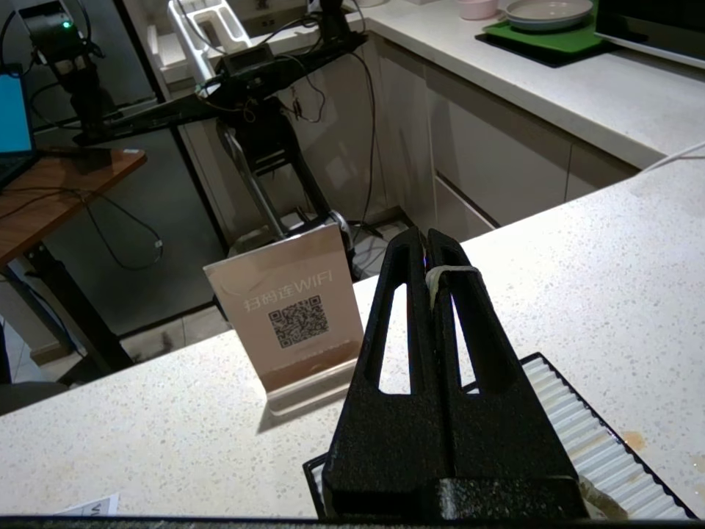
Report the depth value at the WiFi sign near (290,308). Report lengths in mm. 396 mm.
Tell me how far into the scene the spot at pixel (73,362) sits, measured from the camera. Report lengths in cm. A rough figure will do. 172 cm.
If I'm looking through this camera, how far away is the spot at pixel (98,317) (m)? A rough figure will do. 1.26 m.
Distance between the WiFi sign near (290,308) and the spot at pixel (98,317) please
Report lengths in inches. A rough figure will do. 41 in.
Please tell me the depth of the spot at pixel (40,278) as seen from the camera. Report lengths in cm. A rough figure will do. 114 cm.
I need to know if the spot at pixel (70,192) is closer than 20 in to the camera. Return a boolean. False
